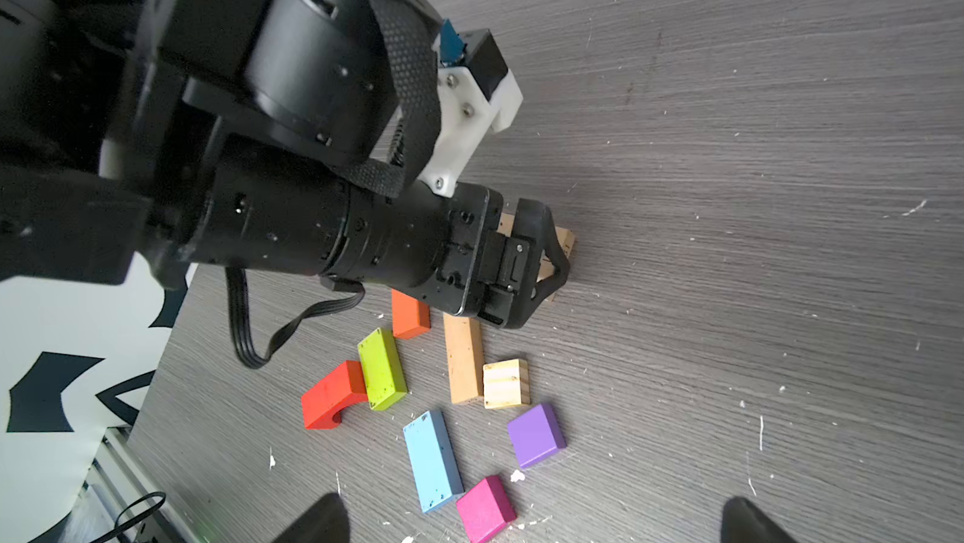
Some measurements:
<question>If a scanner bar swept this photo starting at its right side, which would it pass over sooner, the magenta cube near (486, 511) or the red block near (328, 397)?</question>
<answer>the magenta cube</answer>
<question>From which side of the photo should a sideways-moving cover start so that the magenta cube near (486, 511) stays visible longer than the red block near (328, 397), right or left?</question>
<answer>left</answer>
